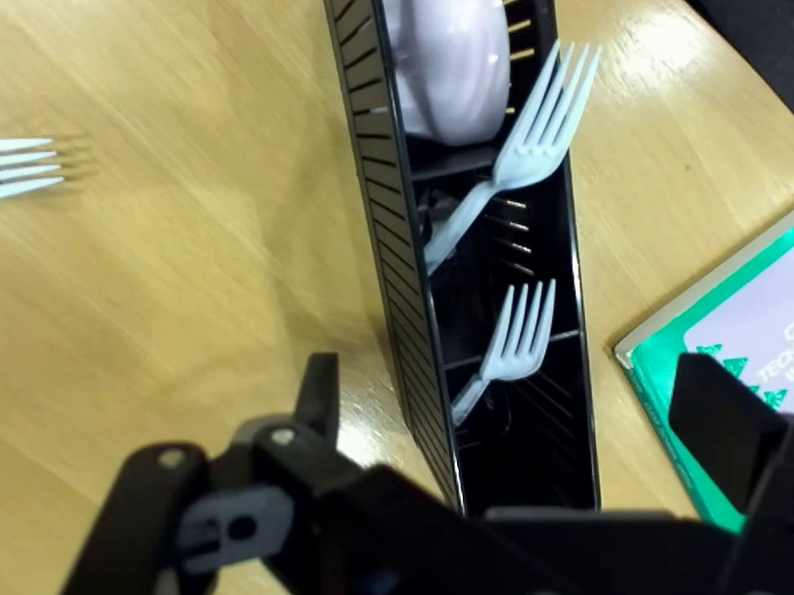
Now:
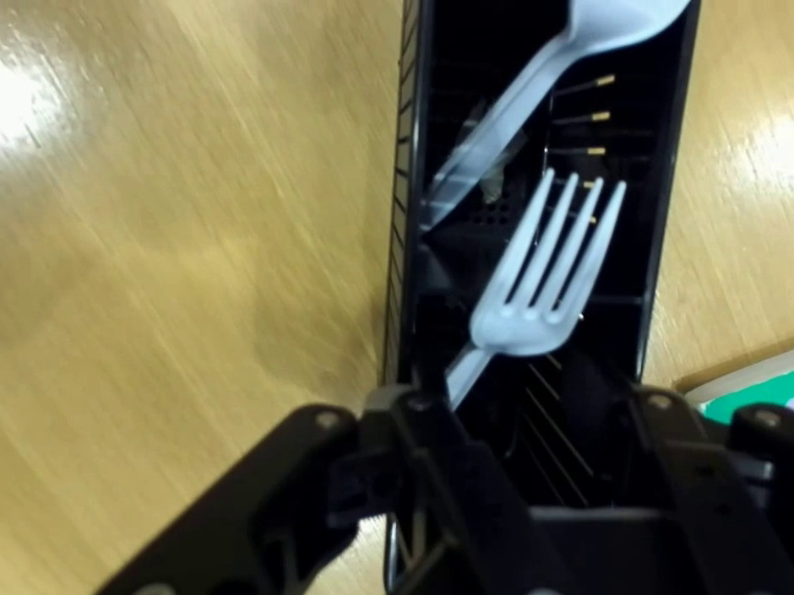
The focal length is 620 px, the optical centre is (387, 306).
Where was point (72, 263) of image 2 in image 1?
[154, 386]
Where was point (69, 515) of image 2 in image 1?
hidden
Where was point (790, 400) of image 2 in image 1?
[685, 332]
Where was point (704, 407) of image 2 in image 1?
[629, 354]
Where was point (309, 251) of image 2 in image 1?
[327, 326]
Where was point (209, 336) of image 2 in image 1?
[269, 407]
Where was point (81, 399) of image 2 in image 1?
hidden
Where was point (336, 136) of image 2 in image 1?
[327, 240]
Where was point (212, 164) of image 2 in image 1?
[241, 286]
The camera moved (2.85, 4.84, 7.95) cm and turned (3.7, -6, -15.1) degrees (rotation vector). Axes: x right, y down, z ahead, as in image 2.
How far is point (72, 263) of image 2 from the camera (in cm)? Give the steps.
Same point in image 1: (154, 386)
Lens distortion: small
With the camera's turn undone = (154, 386) rotated by (-3.7, 6, 15.1) degrees = (206, 370)
Parallax in x = 206 - 72 = 134 px
Pixels from centre = 206 - 387 = -181 px
Depth = (focal length * move right - pixels from centre * move ahead) / parallax = (620 * 2.85 - (-181) * 7.95) / 134 = (1767 - (-1438.95)) / 134 = 3205.95 / 134 = 23.9 cm
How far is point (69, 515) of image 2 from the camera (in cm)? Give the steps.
Same point in image 1: hidden, so can't triangulate
Depth ≈ 26.3 cm
